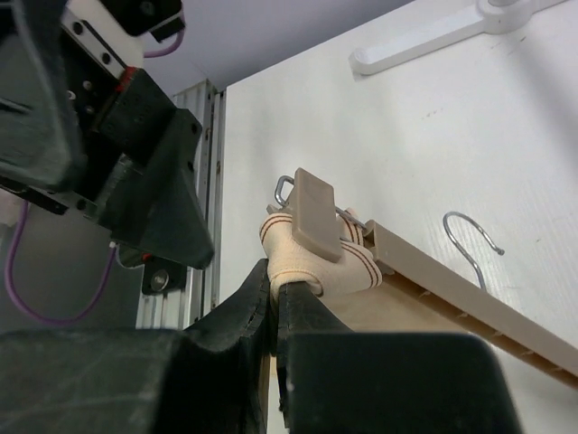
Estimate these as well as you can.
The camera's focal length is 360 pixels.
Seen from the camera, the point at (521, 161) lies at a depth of 0.34 meters.
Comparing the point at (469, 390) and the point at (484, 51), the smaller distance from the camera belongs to the point at (469, 390).
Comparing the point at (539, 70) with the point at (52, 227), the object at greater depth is the point at (52, 227).
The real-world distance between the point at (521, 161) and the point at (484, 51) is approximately 0.16 meters.
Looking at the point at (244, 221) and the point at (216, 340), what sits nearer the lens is the point at (216, 340).
